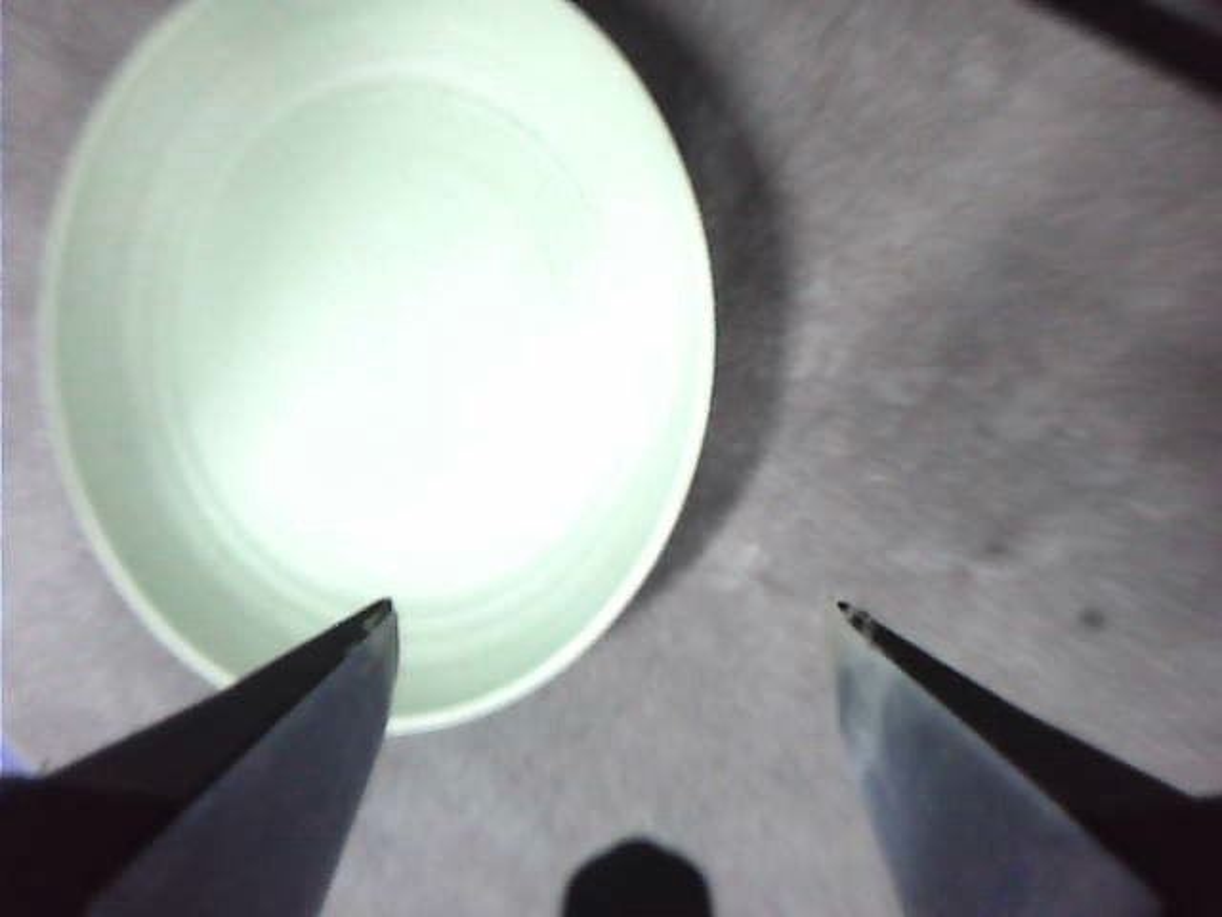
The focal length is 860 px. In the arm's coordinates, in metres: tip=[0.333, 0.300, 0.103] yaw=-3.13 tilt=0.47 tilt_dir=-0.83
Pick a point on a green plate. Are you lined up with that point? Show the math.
Green plate: pixel (382, 327)
Going straight down, the gripper lands at: (736, 551)
Gap right in the picture ≈ -0.102 m
Gap up in the picture ≈ 0.059 m
Picture right, in the arm's axes = (cos(yaw), sin(yaw)) = (cos(-3.13), sin(-3.13)) = (-1.000, -0.012)
Picture up, in the arm's axes = (-sin(yaw), cos(yaw)) = (0.012, -1.000)
Move = gap right × picture right + gap up × picture up = -0.102 × (-1.000, -0.012) + 0.059 × (0.012, -1.000) = (0.103, -0.058) m
Target = tip + move = (0.333, 0.300) + (0.103, -0.058) = (0.436, 0.242) m
Length of the move = √(0.103² + (-0.058)²) = 0.118 m
Lined up (within 0.02 m)? 0.118 ≥ 0.02, so no
